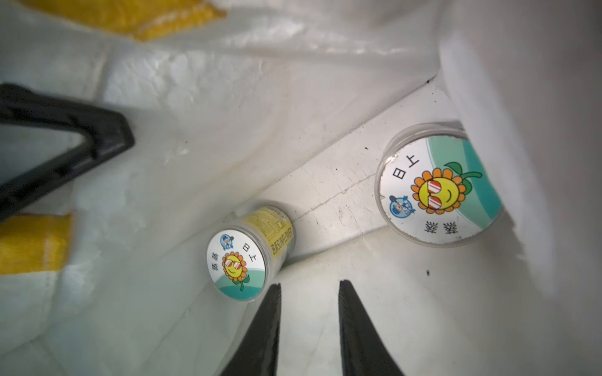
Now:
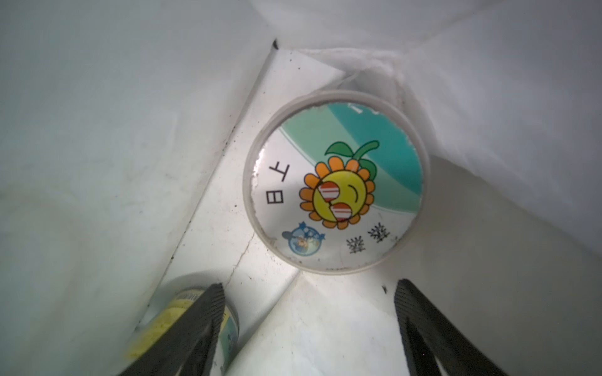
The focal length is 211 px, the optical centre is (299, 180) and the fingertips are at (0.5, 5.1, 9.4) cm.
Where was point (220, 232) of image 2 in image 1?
[316, 180]
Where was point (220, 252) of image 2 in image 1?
[308, 194]
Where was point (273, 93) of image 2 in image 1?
[407, 109]
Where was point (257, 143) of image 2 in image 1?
[407, 139]
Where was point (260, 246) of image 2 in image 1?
[335, 205]
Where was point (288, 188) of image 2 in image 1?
[410, 172]
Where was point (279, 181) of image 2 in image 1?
[407, 166]
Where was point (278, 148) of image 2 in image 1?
[418, 148]
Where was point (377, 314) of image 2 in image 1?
[415, 285]
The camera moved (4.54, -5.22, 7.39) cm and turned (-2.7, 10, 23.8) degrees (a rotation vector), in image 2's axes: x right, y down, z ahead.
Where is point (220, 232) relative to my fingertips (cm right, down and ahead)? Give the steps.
Match in image 1: (316, 180)
Lens distortion: small
With the camera's turn undone = (316, 180) rotated by (2.7, -10, -23.8) degrees = (277, 171)
Disparity in y = 171 - 232 = -61 px
Pixels from centre = 171 - 180 = -9 px
Depth = (focal length * move down - pixels from centre * move ahead) / disparity = (211 * (-5.22) - (-9) * 7.39) / (-61) = (-1101.42 - (-66.51)) / (-61) = -1034.91 / (-61) = 17.0 cm
Right of the camera: about -6.4 cm
Down from the camera: about 3.8 cm
From the fingertips = (right, down, depth) - fingertips = (-6.4, 3.8, 17.0) - (0.5, 5.1, 9.4) = (-6.9, -1.3, 7.6) cm
Between the fingers? no
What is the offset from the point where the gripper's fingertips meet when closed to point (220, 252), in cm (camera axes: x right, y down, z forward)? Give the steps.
Match in image 1: (308, 194)
Lens distortion: small
With the camera's turn undone = (308, 194) rotated by (2.7, -10, -23.8) degrees = (275, 187)
Disparity in y = 187 - 252 = -65 px
Pixels from centre = 187 - 180 = 7 px
Depth = (focal length * move down - pixels from centre * move ahead) / disparity = (211 * (-5.22) - 7 * 7.39) / (-65) = (-1101.42 - 51.73) / (-65) = -1153.15 / (-65) = 17.7 cm
Right of the camera: about -6.7 cm
Down from the camera: about 5.6 cm
From the fingertips = (right, down, depth) - fingertips = (-6.7, 5.6, 17.7) - (0.5, 5.1, 9.4) = (-7.2, 0.5, 8.3) cm
Between the fingers? no
